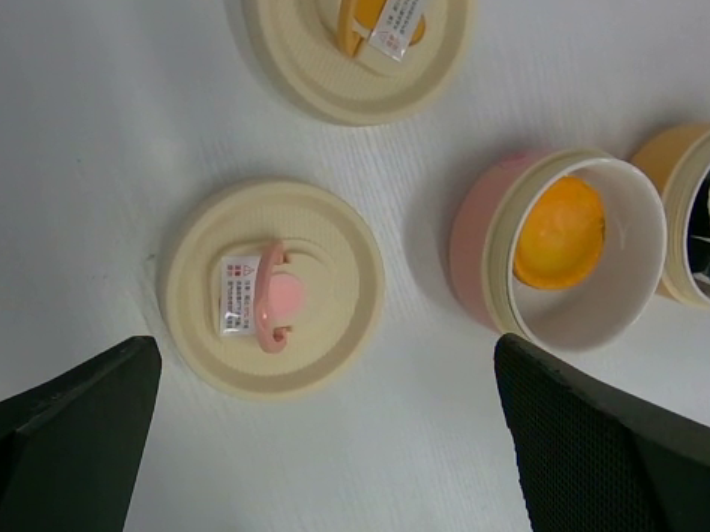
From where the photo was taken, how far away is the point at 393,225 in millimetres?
330

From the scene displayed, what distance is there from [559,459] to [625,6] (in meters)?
0.341

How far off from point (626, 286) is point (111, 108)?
29.6 cm

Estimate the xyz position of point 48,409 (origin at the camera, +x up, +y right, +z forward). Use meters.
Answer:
(-0.023, -0.050, 0.091)

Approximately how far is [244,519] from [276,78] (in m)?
0.243

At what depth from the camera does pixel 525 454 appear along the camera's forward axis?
0.129 meters

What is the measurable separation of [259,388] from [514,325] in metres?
0.138

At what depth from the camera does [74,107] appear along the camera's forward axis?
253 millimetres

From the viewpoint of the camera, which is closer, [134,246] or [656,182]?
[134,246]

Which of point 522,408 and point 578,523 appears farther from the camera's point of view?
point 522,408

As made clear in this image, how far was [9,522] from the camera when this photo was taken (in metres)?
0.078

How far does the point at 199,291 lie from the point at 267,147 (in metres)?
0.079

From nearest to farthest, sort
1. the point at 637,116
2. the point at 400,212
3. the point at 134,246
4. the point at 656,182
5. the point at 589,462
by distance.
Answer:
1. the point at 589,462
2. the point at 134,246
3. the point at 400,212
4. the point at 656,182
5. the point at 637,116

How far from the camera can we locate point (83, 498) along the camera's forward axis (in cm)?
10.2

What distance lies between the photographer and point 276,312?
294 millimetres

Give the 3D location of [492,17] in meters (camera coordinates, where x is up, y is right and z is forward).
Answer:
(0.137, 0.075, 0.328)

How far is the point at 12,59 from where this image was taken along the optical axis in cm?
24.0

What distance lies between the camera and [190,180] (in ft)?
0.920

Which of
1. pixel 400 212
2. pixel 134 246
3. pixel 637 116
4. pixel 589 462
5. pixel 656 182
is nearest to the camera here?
pixel 589 462

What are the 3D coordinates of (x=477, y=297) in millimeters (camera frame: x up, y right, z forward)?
(-17, 67, 329)

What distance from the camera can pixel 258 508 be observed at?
1.095 ft

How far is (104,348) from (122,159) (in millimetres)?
93

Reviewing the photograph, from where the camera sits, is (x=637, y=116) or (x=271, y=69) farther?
(x=637, y=116)
